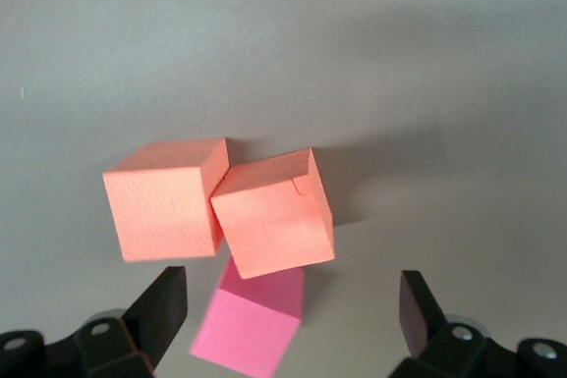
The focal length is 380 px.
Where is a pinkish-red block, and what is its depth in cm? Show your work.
Position in the image: (252, 321)
Edge pixels: (214, 297), (295, 332)
Apparent span = sqrt((295 - 214)**2 + (332 - 297)**2) = 88 px
Actual span ~ 6.0 cm
Depth = focal length * actual span / apparent span = 380 * 6.0 / 88 = 25.9 cm
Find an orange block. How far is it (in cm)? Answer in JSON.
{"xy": [160, 189], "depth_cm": 22.5}
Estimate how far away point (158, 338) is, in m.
0.125
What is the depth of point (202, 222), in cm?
23.1
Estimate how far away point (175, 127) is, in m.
0.276
